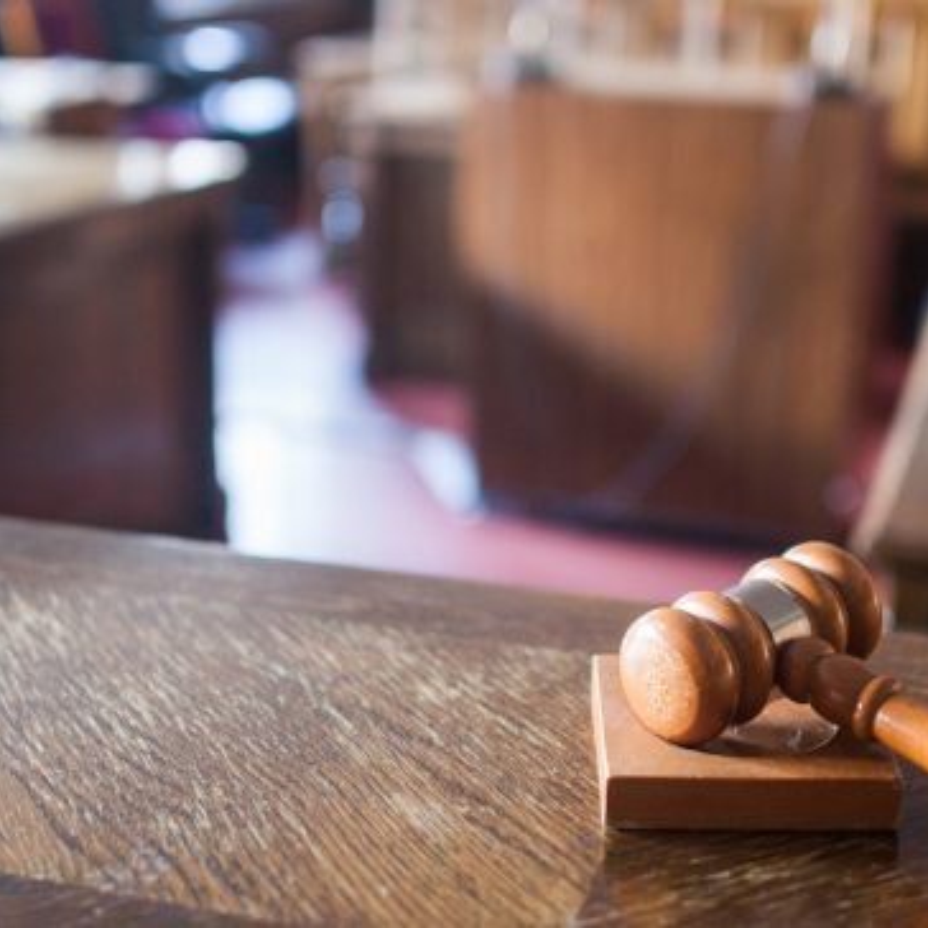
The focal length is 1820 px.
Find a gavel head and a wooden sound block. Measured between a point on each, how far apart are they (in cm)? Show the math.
Gavel head: pixel (743, 641), depth ≈ 62.1 cm
Wooden sound block: pixel (738, 773), depth ≈ 62.2 cm
Difference in the image plane ≈ 4.6 cm
Depth difference = 62.2 - 62.1 = 0.1 cm
Straight-line distance = sqrt(difference in the image plane^2 + depth difference^2) = sqrt(4.6^2 + 0.1^2) = 4.6 cm
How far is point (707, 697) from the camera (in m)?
0.61
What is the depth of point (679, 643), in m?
0.61
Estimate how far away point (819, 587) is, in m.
0.65
